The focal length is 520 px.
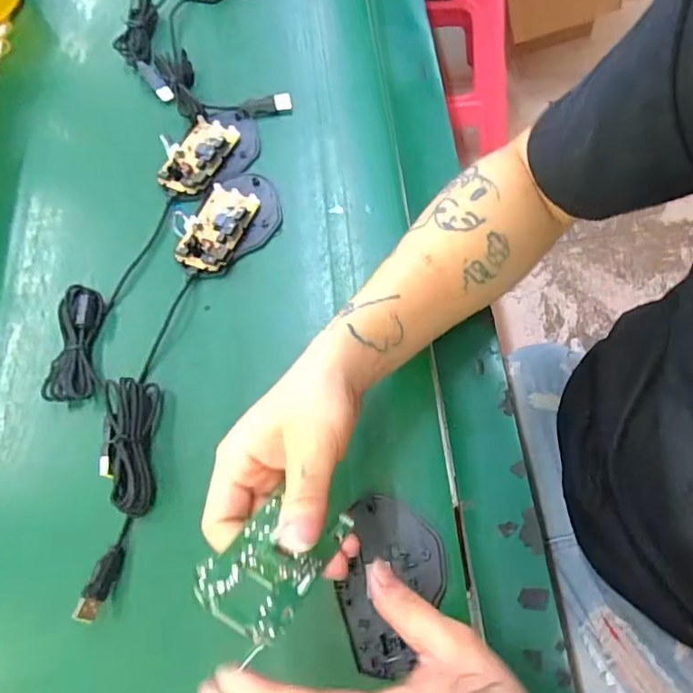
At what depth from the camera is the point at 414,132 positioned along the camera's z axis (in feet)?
1.770

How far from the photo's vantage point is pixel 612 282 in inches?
47.89

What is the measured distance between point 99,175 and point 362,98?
46.2cm

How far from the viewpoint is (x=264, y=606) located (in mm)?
236

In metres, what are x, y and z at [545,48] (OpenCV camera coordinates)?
(0.620, -0.898, 1.567)

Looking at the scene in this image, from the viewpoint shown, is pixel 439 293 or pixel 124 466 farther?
pixel 124 466

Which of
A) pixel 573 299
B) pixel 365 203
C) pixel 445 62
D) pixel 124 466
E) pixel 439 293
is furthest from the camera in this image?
pixel 445 62

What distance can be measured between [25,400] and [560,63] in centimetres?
174.8

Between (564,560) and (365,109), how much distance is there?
0.484 m

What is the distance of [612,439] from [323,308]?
27.2cm

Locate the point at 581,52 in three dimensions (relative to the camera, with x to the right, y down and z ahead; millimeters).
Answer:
(753, -918, 1605)

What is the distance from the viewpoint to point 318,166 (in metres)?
0.514

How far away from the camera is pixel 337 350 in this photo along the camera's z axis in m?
0.315

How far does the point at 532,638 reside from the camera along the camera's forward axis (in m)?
0.306

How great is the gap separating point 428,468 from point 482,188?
0.204 metres

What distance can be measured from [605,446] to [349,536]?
0.273 metres

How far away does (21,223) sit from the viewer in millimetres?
544

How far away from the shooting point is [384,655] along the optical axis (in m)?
0.322

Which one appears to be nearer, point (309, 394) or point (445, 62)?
point (309, 394)

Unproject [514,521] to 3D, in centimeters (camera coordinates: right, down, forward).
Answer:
(11.6, 12.0, 33.5)

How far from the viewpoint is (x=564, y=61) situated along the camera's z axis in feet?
5.279

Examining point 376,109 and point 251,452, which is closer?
point 251,452

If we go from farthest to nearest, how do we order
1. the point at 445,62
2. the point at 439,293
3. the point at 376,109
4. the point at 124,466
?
the point at 445,62 → the point at 376,109 → the point at 124,466 → the point at 439,293
